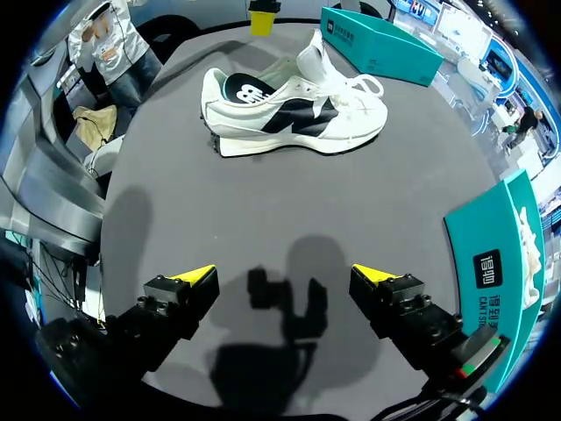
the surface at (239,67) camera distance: 15.2 in
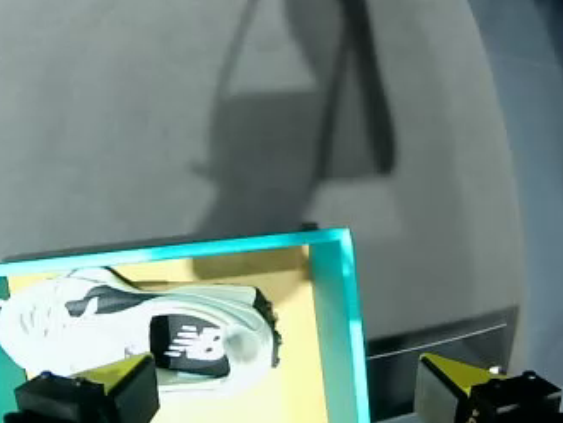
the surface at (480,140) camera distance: 15.5 in
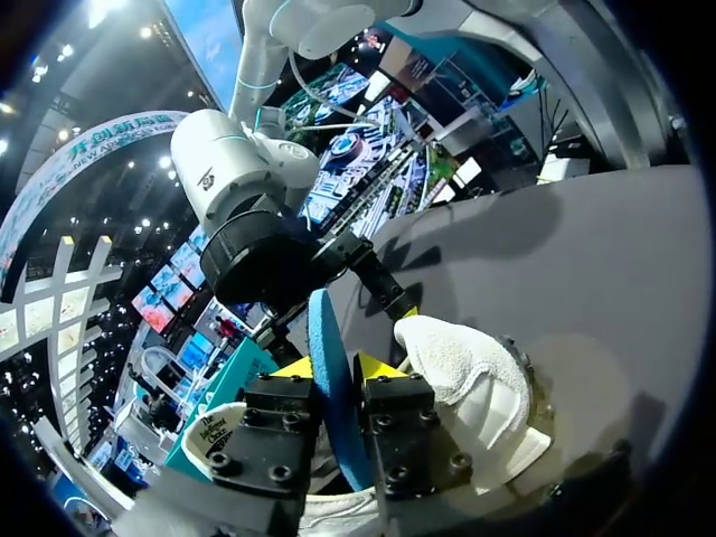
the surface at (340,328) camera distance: 20.5 in
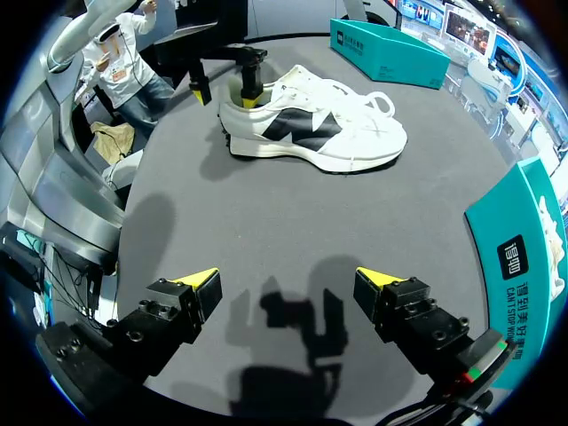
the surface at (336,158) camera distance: 9.9 in
